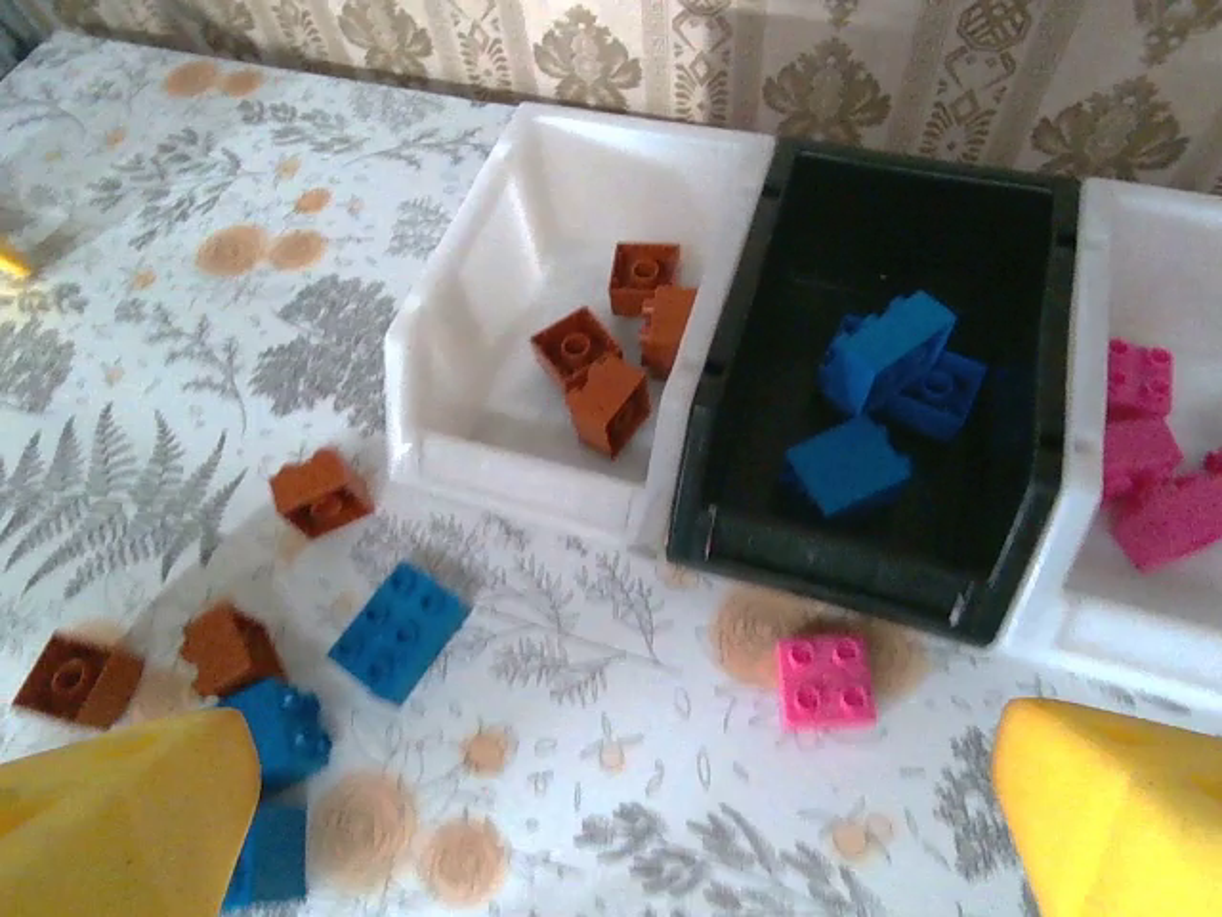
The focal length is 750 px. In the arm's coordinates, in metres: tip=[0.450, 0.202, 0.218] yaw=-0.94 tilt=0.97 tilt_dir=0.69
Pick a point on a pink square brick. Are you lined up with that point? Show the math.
Pink square brick: at (825, 669)
Going straight down, the gripper lands at: (677, 836)
Gap right in the image: about 0.057 m
Gap up in the image: about 0.051 m
Image right, in the arm's axes = (cos(yaw), sin(yaw)) = (cos(-0.94), sin(-0.94)) = (0.590, -0.808)
Image up, in the arm's axes = (-sin(yaw), cos(yaw)) = (0.808, 0.590)
Move = gap right * image right + gap up * image up = 0.057 * (0.590, -0.808) + 0.051 * (0.808, 0.590) = (0.075, -0.016) m
Goal = tip + move = (0.450, 0.202) + (0.075, -0.016) = (0.525, 0.186) m
Length of the move = sqrt(0.075^2 + (-0.016)^2) = 0.077 m
Lined up (within 0.02 m)? 0.077 >= 0.02, so no
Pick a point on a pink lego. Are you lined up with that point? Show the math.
Pink lego: at (1138, 371)
Going straight down, the gripper lands at: (677, 836)
Gap right in the image: about 0.205 m
Gap up in the image: about 0.166 m
Image right, in the arm's axes = (cos(yaw), sin(yaw)) = (cos(-0.94), sin(-0.94)) = (0.590, -0.808)
Image up, in the arm's axes = (-sin(yaw), cos(yaw)) = (0.808, 0.590)
Move = gap right * image right + gap up * image up = 0.205 * (0.590, -0.808) + 0.166 * (0.808, 0.590) = (0.255, -0.068) m
Goal = tip + move = (0.450, 0.202) + (0.255, -0.068) = (0.705, 0.134) m
Length of the move = sqrt(0.255^2 + (-0.068)^2) = 0.264 m
Lined up (within 0.02 m)? 0.264 >= 0.02, so no
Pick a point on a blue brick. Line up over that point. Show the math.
Blue brick: at (401, 631)
Going straight down, the gripper lands at: (677, 836)
Gap right in the image: about -0.103 m
Gap up in the image: about 0.073 m
Image right, in the arm's axes = (cos(yaw), sin(yaw)) = (cos(-0.94), sin(-0.94)) = (0.590, -0.808)
Image up, in the arm's axes = (-sin(yaw), cos(yaw)) = (0.808, 0.590)
Move = gap right * image right + gap up * image up = -0.103 * (0.590, -0.808) + 0.073 * (0.808, 0.590) = (-0.002, 0.126) m
Goal = tip + move = (0.450, 0.202) + (-0.002, 0.126) = (0.448, 0.328) m
Length of the move = sqrt((-0.002)^2 + 0.126^2) = 0.126 m
Lined up to begin with (within 0.02 m)? 0.126 >= 0.02, so no
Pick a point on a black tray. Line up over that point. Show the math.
Black tray: at (854, 230)
Going straight down, the gripper lands at: (677, 836)
Gap right in the image: about 0.096 m
Gap up in the image: about 0.238 m
Image right, in the arm's axes = (cos(yaw), sin(yaw)) = (cos(-0.94), sin(-0.94)) = (0.590, -0.808)
Image up, in the arm's axes = (-sin(yaw), cos(yaw)) = (0.808, 0.590)
Move = gap right * image right + gap up * image up = 0.096 * (0.590, -0.808) + 0.238 * (0.808, 0.590) = (0.249, 0.063) m
Goal = tip + move = (0.450, 0.202) + (0.249, 0.063) = (0.699, 0.265) m
Length of the move = sqrt(0.249^2 + 0.063^2) = 0.257 m
Lined up to begin with (within 0.02 m)? 0.257 >= 0.02, so no
